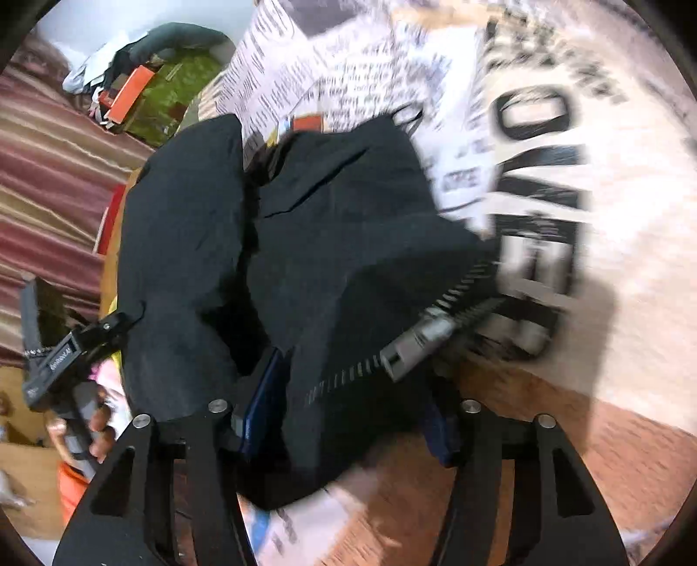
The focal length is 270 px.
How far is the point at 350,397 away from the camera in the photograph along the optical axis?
0.089 metres

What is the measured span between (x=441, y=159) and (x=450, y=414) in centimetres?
10.1

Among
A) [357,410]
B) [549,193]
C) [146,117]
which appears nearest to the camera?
[549,193]

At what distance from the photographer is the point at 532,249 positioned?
0.069 metres

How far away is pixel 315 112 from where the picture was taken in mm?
175

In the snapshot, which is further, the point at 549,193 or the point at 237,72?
the point at 237,72

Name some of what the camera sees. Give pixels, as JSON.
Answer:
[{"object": "newsprint-patterned bedsheet", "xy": [610, 131]}, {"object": "bunched black jacket", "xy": [331, 244]}]

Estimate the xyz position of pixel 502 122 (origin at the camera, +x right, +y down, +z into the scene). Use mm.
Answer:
(60, -61, 71)

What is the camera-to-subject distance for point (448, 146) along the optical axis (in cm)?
9.8

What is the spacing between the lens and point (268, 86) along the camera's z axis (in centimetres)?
18.6

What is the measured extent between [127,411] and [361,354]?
316mm

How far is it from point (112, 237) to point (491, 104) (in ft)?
2.635

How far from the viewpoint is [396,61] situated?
120 millimetres

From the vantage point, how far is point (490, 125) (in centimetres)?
7.6

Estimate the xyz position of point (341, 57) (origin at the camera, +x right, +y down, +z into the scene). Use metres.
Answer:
(0.001, -0.173, 0.146)

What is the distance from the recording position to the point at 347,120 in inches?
6.40

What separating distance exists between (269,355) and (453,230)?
3.45 inches
